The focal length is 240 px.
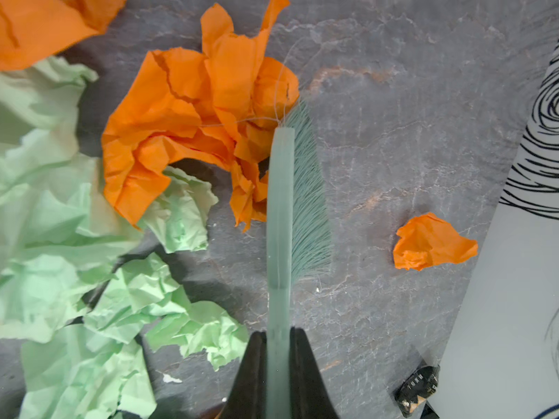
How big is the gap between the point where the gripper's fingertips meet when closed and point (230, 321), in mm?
78

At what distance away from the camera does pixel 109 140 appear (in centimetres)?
10.8

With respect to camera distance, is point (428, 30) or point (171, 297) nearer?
point (171, 297)

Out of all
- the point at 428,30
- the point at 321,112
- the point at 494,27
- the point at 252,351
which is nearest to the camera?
the point at 252,351

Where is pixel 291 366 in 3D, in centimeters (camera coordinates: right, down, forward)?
(0.4, 4.7, 7.6)

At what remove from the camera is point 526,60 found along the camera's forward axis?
0.936 ft

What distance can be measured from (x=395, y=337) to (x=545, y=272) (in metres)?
0.242

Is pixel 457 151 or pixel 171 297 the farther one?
pixel 457 151

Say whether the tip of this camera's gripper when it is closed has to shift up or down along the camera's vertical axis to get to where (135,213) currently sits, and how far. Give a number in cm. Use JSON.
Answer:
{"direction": "up", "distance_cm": 4.8}

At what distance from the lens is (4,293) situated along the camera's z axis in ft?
0.330

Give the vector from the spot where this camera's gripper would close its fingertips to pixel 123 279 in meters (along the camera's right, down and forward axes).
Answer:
(-0.082, -0.014, 0.032)

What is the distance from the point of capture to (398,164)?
228 millimetres

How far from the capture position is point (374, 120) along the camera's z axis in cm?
20.1

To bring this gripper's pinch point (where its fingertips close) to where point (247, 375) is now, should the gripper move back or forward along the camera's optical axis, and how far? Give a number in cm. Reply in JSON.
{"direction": "back", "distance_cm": 2.6}

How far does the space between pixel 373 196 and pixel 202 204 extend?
0.158 m

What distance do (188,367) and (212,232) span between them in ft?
0.332

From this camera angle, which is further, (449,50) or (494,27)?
(494,27)

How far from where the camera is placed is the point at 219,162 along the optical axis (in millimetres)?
135

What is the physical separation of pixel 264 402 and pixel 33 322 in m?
0.120

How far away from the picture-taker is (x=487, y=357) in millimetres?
380

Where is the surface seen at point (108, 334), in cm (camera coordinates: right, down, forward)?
(-9.8, 6.7, 13.3)

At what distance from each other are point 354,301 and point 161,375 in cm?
18.3

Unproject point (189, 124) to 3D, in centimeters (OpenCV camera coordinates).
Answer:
(-4.5, -3.9, 11.6)

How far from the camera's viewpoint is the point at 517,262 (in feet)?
1.193

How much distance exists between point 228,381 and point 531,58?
1.557ft

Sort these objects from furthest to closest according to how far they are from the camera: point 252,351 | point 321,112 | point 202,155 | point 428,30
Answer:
point 428,30, point 321,112, point 202,155, point 252,351

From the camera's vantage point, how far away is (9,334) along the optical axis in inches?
4.18
